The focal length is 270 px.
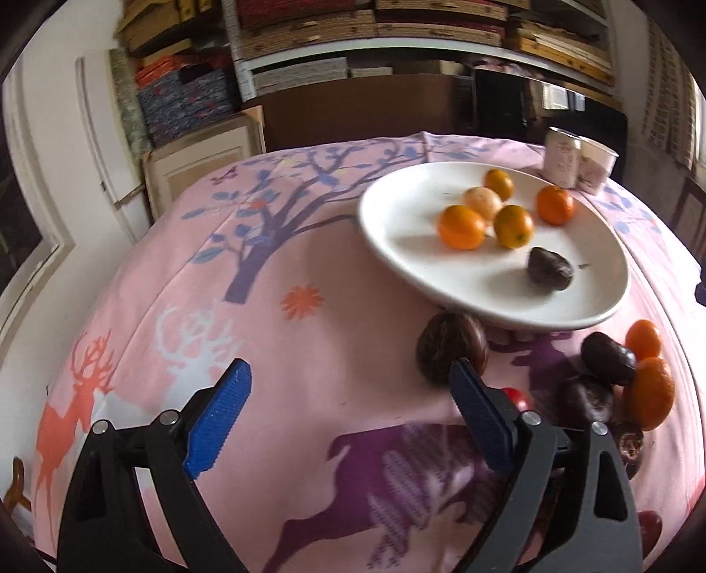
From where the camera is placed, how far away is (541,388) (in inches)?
4.89

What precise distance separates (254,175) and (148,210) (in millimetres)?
1108

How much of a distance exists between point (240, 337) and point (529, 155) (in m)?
0.569

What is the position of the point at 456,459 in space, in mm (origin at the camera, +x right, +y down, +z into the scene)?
(53, 85, 109)

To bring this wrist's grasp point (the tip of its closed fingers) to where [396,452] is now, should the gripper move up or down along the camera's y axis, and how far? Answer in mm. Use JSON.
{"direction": "down", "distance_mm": 47}

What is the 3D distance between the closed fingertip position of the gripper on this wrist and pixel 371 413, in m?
0.034

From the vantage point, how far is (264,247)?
0.257 m

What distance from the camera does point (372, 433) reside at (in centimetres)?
12.7

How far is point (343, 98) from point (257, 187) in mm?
781

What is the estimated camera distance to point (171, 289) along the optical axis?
0.224m

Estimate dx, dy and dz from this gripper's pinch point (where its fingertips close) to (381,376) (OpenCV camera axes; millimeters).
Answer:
(19, 15, 19)

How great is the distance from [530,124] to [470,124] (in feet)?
5.479

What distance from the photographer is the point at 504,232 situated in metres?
0.191

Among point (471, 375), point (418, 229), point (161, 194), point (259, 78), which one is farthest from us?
point (161, 194)

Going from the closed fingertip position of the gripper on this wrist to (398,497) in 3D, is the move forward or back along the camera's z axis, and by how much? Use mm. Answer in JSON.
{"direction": "back", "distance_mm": 30}

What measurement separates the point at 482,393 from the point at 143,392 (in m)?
0.212

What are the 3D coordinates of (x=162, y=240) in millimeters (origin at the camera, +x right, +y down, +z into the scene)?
(-251, -67, 299)

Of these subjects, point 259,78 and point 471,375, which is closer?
point 471,375

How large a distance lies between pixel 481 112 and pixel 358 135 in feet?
1.680

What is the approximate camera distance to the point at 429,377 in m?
0.134

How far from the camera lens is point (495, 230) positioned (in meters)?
0.200

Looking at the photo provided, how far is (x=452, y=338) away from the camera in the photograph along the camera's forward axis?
0.124m

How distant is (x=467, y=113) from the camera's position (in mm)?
860

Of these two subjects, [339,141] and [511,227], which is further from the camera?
[339,141]

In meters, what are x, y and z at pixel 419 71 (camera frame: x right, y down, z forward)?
(0.300, -0.933, 0.851)

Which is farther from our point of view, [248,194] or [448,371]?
[248,194]

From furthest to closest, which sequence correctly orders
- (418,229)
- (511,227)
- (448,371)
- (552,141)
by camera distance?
(552,141) > (418,229) > (511,227) > (448,371)
